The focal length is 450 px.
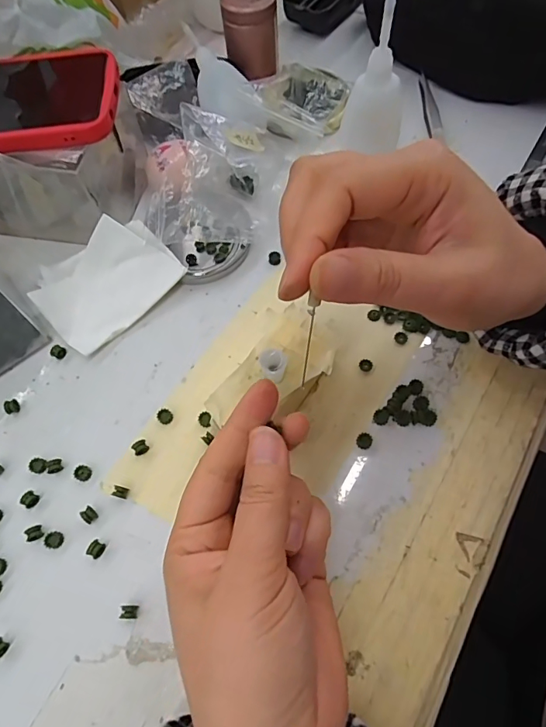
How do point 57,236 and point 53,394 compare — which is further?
point 57,236

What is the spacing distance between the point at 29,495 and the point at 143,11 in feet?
1.57

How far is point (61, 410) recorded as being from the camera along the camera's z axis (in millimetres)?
278

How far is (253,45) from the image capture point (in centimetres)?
37.2

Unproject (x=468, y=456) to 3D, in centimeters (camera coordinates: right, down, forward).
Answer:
(11.0, 5.3, 25.1)

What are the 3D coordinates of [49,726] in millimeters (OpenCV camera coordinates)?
(-104, 170, 209)

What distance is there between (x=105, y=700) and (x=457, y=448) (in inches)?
8.62

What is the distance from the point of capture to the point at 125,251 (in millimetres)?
307

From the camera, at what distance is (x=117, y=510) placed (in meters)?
0.25

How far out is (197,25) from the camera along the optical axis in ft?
1.48

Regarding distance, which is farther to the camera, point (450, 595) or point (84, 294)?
point (84, 294)

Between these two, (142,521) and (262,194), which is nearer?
(142,521)

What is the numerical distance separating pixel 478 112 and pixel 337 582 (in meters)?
0.38

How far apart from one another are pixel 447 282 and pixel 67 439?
8.98 inches

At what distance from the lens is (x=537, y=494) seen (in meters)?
0.41

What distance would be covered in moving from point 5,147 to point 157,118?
0.13 meters

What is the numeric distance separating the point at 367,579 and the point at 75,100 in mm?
416

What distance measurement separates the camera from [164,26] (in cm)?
45.2

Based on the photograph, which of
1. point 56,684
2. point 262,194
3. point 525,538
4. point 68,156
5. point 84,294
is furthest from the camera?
point 525,538

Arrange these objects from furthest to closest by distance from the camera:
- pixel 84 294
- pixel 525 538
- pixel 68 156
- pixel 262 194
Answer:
pixel 525 538 > pixel 262 194 > pixel 84 294 > pixel 68 156

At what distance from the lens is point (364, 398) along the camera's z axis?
0.27 meters

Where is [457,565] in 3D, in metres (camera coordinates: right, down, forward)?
(0.094, 0.103, 0.228)

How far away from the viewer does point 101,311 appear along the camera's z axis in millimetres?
300
